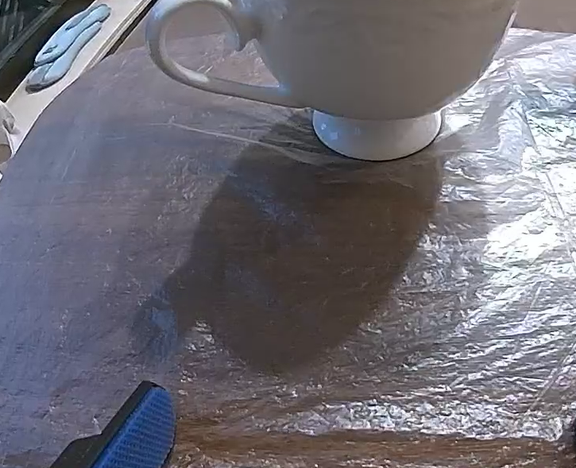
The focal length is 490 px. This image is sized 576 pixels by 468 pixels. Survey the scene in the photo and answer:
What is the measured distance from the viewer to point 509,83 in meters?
0.172

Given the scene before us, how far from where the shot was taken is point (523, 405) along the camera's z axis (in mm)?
98

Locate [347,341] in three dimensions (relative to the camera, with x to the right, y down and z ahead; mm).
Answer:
(14, 26, 116)

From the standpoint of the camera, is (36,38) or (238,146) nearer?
(238,146)

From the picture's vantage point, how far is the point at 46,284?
140 mm

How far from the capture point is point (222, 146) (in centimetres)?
16.7

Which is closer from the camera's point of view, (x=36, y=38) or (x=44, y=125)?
(x=44, y=125)

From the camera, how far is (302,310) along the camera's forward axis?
123 millimetres

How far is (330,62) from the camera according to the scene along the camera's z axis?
111 millimetres

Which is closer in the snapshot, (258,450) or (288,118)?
(258,450)

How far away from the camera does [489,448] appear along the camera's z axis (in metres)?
0.093

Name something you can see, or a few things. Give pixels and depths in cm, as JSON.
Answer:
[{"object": "white footed cup", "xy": [376, 19], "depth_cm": 9.8}]

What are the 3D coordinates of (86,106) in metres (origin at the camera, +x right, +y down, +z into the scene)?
(-0.090, -0.056, 0.199)

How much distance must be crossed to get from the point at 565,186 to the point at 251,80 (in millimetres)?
124

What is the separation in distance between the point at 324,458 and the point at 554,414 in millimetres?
54

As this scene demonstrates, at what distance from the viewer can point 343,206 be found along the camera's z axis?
142 mm

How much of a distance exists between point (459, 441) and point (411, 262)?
1.94 inches

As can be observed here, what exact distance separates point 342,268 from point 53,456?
0.092 metres
